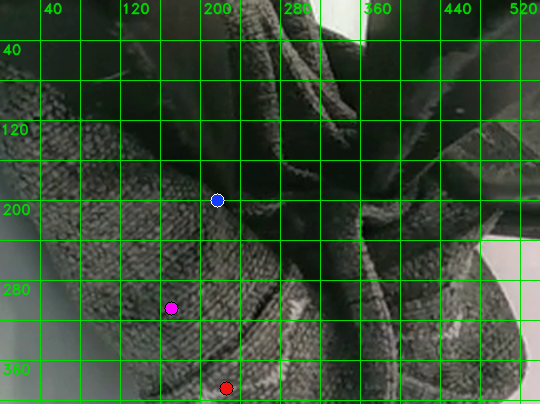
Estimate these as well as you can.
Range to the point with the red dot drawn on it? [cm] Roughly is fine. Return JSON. {"estimate_cm": 12}
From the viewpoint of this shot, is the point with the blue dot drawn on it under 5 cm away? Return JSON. {"estimate": false}
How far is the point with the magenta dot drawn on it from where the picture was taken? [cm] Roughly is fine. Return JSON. {"estimate_cm": 12}
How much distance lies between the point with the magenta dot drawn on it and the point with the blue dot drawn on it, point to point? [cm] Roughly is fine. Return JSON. {"estimate_cm": 2}
